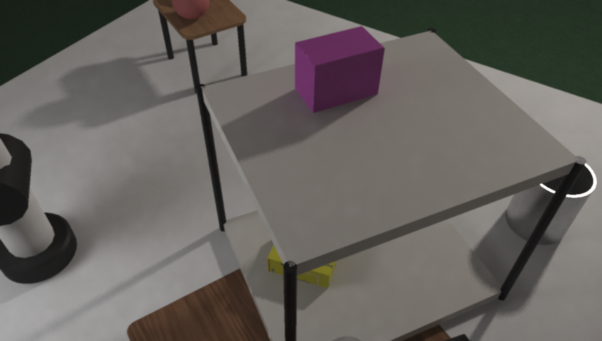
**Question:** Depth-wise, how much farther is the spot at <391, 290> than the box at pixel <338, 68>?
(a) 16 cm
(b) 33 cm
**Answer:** (a)

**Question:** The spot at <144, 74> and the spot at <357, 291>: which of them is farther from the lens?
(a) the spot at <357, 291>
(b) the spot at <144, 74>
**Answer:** (b)

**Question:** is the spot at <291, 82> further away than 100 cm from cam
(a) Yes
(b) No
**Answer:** (b)

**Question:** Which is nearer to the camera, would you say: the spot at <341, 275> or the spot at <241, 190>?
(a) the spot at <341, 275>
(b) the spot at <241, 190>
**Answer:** (a)

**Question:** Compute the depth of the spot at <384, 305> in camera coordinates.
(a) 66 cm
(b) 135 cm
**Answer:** (a)

